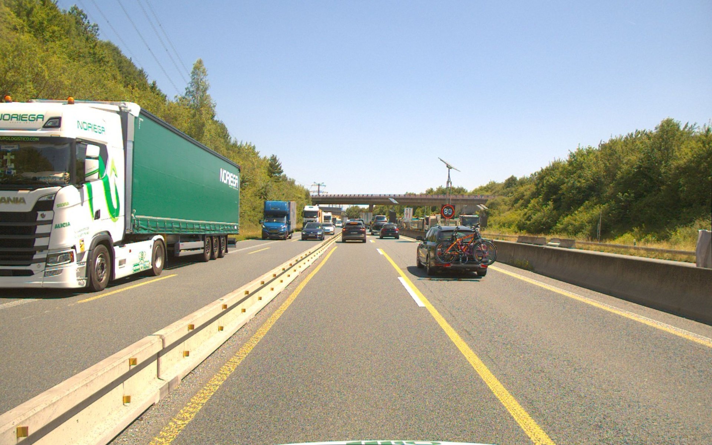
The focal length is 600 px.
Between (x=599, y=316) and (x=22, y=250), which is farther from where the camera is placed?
(x=22, y=250)

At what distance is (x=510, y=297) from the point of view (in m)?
12.6

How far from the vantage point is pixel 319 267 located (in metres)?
20.2

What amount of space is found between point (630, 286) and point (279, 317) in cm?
813

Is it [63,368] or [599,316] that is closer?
[63,368]

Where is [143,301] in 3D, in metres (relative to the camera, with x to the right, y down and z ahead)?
(-4.12, 1.48, 11.29)

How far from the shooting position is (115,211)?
1352 cm

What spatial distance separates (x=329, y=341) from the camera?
777 cm

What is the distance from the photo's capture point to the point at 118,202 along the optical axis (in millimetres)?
13660

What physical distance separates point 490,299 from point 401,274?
567 centimetres

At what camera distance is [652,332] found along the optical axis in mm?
8842

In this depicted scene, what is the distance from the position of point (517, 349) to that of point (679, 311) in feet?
17.9

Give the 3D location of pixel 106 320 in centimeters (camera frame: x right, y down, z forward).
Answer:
(-393, 149, 922)

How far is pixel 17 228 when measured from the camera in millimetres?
12577

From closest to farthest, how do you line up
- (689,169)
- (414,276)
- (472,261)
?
(472,261), (414,276), (689,169)

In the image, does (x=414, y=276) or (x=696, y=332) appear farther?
(x=414, y=276)

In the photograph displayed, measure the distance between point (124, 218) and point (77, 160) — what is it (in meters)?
1.62

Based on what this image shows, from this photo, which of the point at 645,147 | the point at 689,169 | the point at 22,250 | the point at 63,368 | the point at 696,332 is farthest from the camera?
the point at 645,147

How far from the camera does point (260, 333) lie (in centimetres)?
825

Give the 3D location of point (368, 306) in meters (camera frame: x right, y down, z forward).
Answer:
(0.12, 1.55, 11.15)

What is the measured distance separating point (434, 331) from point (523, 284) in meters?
7.51

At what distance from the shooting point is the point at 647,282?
41.7 ft

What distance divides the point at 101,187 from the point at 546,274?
12.8m
